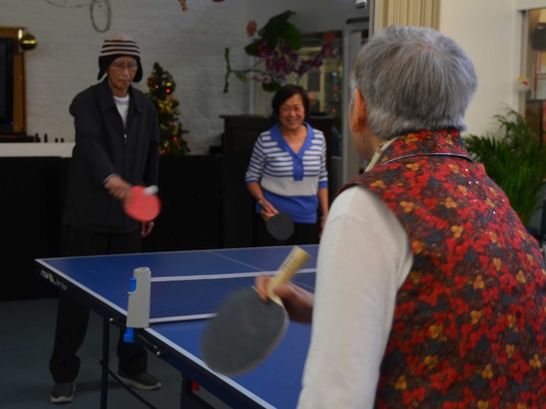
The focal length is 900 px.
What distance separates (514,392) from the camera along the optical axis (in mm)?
1305

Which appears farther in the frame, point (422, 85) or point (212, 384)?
point (212, 384)

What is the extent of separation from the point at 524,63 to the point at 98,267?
3.74 meters

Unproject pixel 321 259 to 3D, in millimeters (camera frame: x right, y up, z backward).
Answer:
(70, -79, -1298)

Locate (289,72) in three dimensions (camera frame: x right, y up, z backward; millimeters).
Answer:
(157, 1234, -8430)

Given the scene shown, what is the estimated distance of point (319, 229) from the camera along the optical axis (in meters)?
5.16

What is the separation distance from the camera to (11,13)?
815 cm

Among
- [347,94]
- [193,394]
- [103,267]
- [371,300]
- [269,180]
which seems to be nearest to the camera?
[371,300]

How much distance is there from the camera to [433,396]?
1.27 m

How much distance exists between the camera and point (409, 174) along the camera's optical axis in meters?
1.33

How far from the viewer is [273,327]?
56.8 inches

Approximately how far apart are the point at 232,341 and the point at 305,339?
92 centimetres

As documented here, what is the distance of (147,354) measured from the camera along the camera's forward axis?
443 centimetres

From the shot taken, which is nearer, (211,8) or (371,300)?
(371,300)

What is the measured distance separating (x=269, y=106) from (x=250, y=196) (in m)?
2.68

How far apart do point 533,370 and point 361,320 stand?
287mm

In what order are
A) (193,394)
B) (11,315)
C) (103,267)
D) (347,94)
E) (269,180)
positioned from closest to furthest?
(193,394)
(103,267)
(269,180)
(11,315)
(347,94)

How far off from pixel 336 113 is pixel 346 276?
7.23 meters

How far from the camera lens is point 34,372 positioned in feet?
15.1

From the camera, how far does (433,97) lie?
134cm

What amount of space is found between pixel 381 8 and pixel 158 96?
326cm

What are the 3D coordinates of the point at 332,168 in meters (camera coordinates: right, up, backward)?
(0.54, 0.33, -8.18)

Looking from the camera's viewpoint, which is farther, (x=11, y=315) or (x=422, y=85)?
(x=11, y=315)
